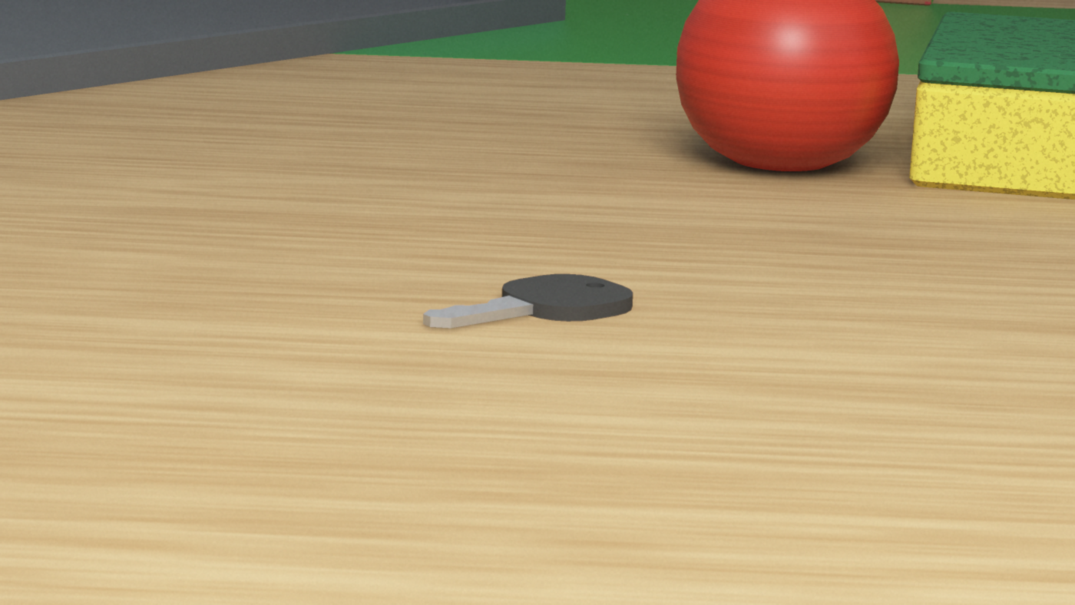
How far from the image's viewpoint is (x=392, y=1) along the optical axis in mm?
899

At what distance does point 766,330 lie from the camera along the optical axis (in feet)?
1.475

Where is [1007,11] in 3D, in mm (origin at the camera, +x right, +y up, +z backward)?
(204, 126, -965)

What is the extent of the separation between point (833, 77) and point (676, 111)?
12.1 cm

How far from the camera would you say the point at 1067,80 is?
1.892 ft

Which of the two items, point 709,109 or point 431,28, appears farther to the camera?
point 431,28

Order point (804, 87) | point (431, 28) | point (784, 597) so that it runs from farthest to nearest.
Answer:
point (431, 28) → point (804, 87) → point (784, 597)

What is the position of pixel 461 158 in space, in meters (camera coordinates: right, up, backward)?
(-0.021, 0.039, -0.609)

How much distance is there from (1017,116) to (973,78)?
1.5cm

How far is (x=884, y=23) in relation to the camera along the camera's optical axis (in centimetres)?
59.2

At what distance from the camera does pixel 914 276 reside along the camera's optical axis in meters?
0.499

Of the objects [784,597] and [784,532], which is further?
[784,532]

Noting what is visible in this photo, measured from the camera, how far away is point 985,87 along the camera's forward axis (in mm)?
584

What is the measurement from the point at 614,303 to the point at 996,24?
0.827 ft

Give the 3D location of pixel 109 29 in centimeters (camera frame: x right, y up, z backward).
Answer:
(-15.3, 9.8, -79.4)

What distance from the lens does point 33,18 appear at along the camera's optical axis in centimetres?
81.5

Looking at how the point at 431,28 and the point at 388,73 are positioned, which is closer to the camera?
the point at 388,73

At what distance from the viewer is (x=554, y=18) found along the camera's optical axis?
2.886 feet

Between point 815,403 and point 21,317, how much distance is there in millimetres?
157

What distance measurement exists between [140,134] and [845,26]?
0.199 metres

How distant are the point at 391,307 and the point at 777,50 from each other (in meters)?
0.165

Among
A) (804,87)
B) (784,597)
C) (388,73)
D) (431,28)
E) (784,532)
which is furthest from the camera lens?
(431,28)

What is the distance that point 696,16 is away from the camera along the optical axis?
1.953ft
